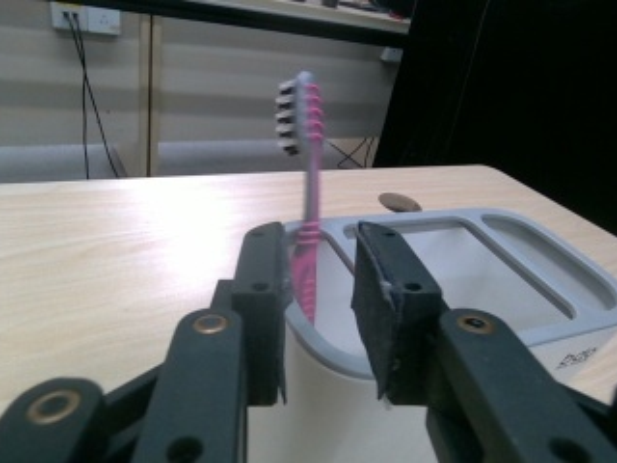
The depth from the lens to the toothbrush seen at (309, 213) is 16 centimetres.
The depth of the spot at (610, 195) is 118 centimetres.
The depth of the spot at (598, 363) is 32 centimetres.
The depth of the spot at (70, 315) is 24 centimetres.
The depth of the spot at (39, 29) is 105 centimetres.
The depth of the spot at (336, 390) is 12 centimetres.
